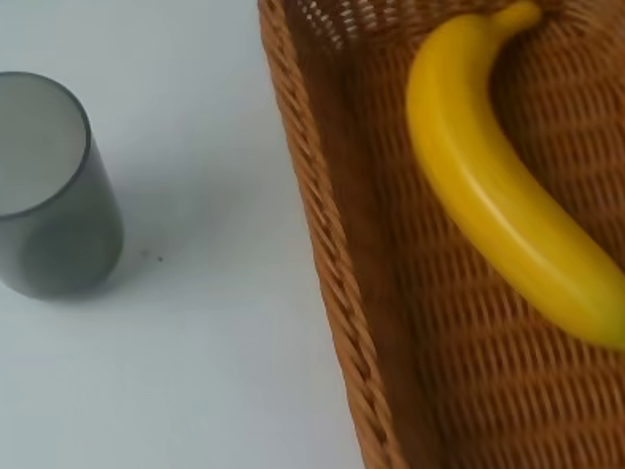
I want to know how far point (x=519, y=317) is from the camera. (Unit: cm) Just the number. 45.9
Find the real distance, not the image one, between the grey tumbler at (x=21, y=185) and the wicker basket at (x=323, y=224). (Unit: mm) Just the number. 128
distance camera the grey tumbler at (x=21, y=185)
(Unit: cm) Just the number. 39.8
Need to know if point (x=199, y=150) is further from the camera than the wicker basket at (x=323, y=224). yes
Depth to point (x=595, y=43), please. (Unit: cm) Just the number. 52.1
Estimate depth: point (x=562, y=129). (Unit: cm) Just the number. 50.5
